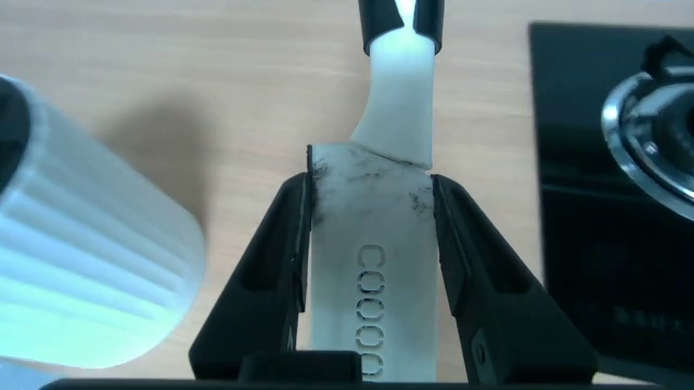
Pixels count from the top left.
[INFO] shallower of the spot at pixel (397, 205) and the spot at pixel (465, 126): spot at pixel (397, 205)
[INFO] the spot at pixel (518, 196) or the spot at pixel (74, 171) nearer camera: spot at pixel (74, 171)
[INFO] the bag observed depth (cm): Not visible.
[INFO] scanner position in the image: Not in frame.
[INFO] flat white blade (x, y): (374, 249)
